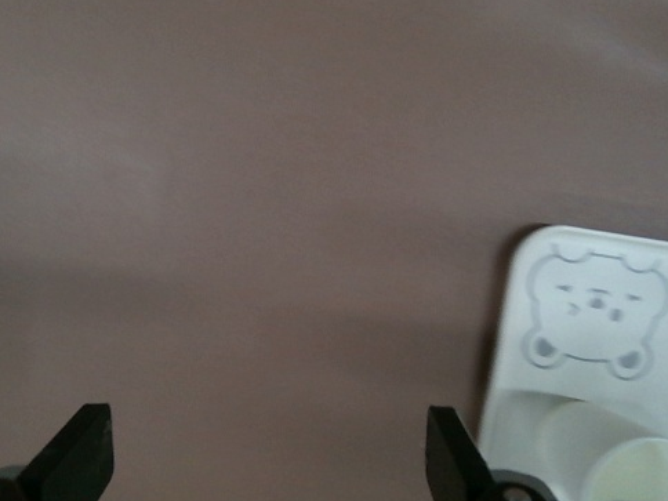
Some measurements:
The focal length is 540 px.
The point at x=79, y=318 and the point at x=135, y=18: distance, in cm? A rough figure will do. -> Approximately 22 centimetres.
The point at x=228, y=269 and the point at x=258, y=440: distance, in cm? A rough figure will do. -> Approximately 13 centimetres.
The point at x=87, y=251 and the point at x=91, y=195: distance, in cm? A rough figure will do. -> Approximately 4 centimetres.
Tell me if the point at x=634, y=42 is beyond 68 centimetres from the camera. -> No.
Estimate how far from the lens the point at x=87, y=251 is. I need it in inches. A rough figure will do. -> Approximately 15 inches.
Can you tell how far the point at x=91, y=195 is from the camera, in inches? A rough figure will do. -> Approximately 14 inches.
